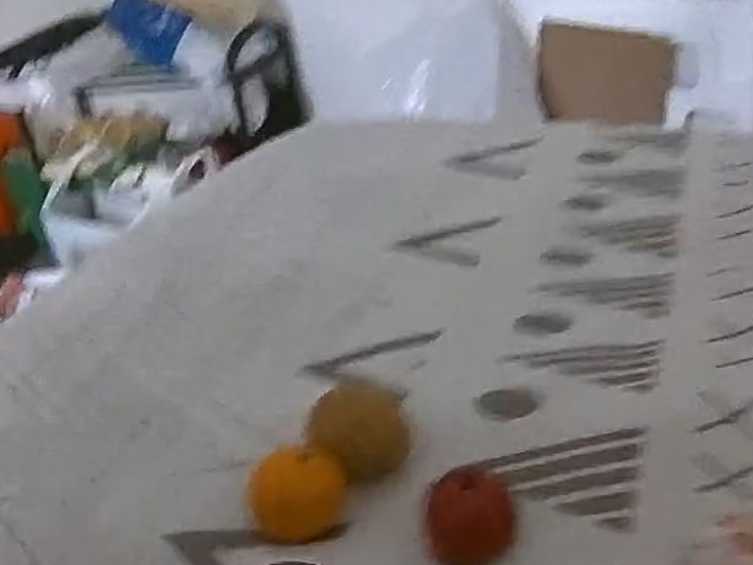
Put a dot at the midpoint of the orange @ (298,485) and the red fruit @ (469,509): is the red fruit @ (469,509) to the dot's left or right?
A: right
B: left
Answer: A
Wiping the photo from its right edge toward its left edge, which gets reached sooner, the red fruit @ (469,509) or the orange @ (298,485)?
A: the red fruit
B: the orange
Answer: A
